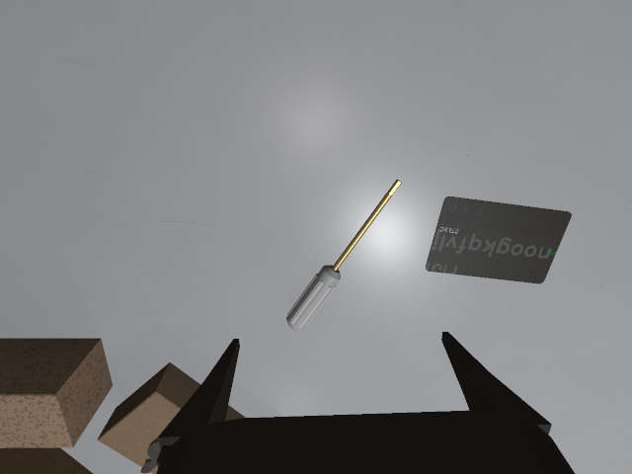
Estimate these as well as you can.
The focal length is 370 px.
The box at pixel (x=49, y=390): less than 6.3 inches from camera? nope
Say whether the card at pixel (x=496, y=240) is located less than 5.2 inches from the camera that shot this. nope
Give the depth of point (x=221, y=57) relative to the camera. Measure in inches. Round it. 8
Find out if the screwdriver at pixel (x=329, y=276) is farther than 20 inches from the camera nope
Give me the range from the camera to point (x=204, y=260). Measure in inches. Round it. 10
